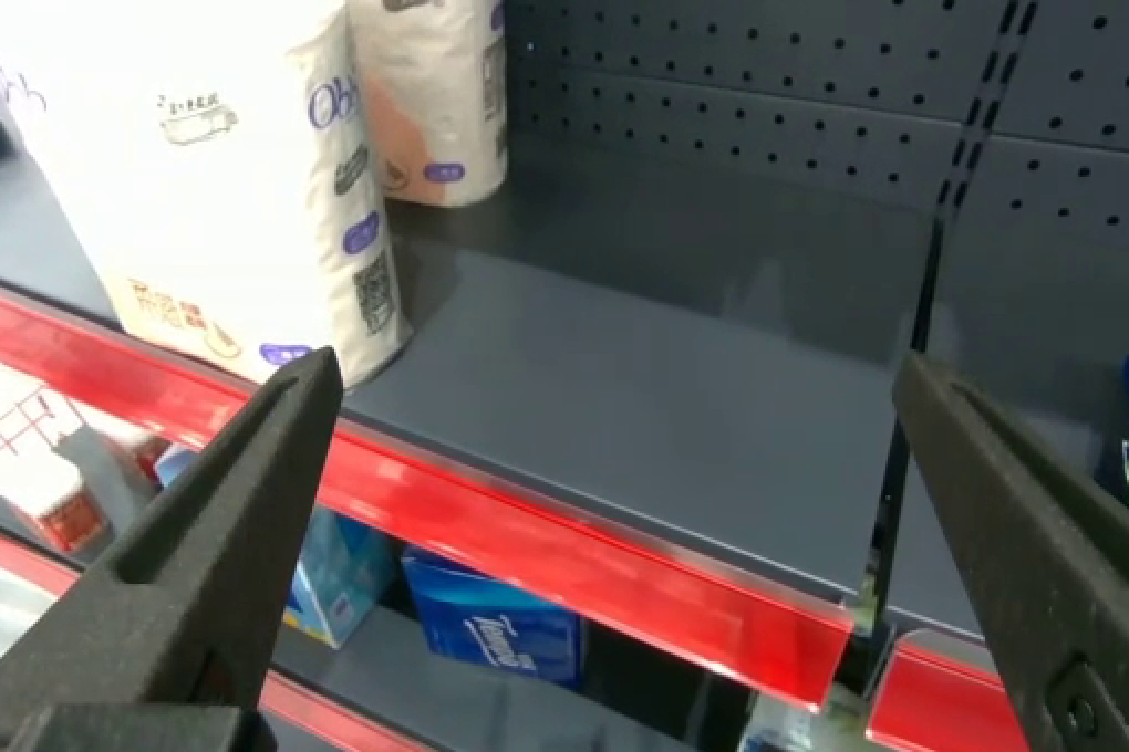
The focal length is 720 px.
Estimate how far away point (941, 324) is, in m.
0.372
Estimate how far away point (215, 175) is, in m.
0.277
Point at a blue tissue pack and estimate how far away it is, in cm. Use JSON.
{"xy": [496, 629], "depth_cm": 56.0}
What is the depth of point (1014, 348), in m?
0.357
